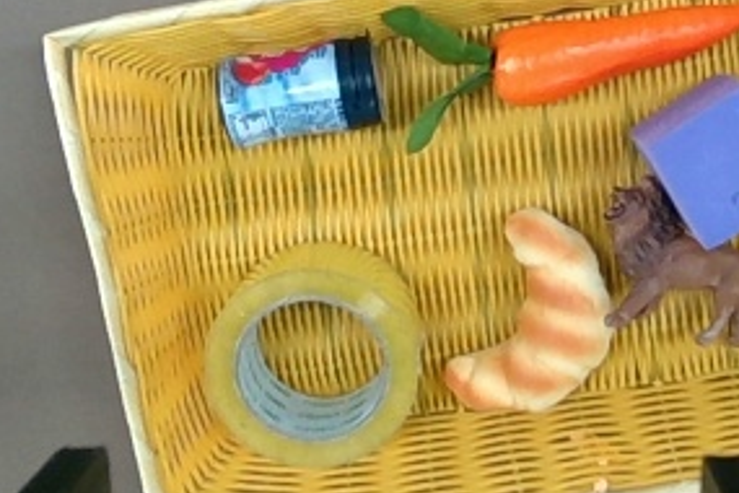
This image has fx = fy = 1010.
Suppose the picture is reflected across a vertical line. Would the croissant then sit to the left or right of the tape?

Left

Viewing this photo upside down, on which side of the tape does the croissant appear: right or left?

Left

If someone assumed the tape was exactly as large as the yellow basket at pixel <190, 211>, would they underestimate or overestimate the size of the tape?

Overestimate

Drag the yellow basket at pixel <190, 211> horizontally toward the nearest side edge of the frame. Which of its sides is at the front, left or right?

Left

